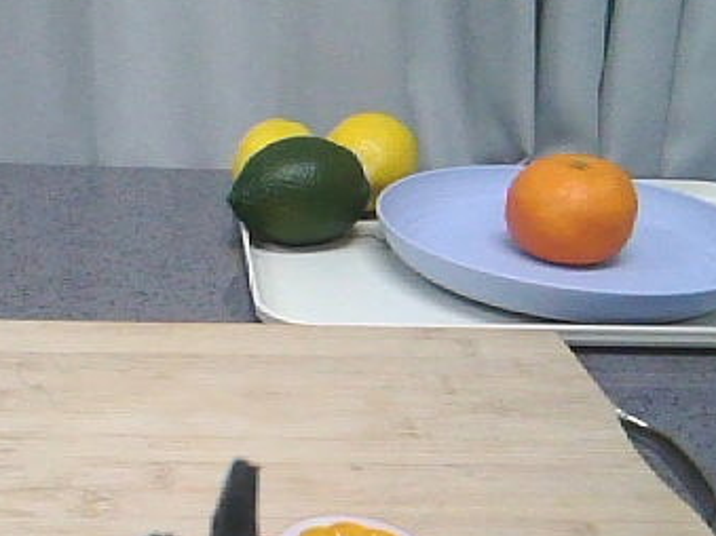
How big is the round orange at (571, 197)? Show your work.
Actual size: about 6.6 cm
Edge pixels: (571, 155), (571, 264)
Size in the image = 264 - 155 = 109 px
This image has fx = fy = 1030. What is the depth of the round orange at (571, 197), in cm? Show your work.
Distance = focal length * actual size / size in the image = 1030 * 6.6 / 109 = 62.4 cm
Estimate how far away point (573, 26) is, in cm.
77.3
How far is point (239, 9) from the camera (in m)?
0.77
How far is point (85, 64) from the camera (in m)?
0.78
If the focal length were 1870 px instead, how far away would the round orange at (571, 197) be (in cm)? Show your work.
Distance = focal length * actual size / size in the image = 1870 * 6.6 / 109 = 113.2 cm
